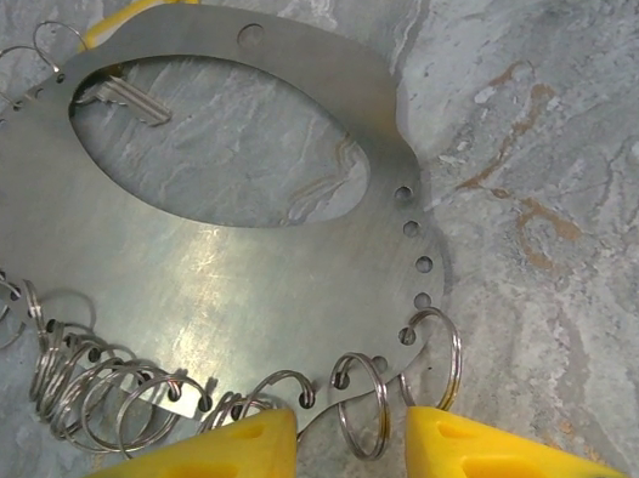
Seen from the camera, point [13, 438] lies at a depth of 13.9 centimeters.
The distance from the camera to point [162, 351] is 13.2 centimeters.
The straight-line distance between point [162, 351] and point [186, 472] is 6.5 centimeters.
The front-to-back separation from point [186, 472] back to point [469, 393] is 3.3 centimeters.
